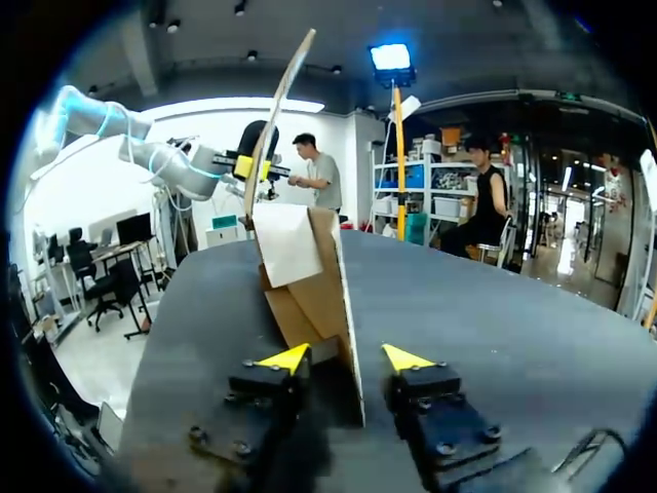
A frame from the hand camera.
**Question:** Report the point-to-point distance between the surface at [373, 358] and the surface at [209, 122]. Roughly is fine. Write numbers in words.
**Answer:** Three hundred sixty centimetres

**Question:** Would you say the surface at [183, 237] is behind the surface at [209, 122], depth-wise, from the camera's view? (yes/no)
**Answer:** No

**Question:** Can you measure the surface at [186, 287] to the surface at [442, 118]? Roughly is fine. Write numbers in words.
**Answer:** Three hundred ninety-one centimetres

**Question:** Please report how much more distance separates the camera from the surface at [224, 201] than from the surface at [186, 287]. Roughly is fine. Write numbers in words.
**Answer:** Two hundred twenty-four centimetres

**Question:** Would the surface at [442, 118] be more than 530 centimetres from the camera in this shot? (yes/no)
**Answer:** No

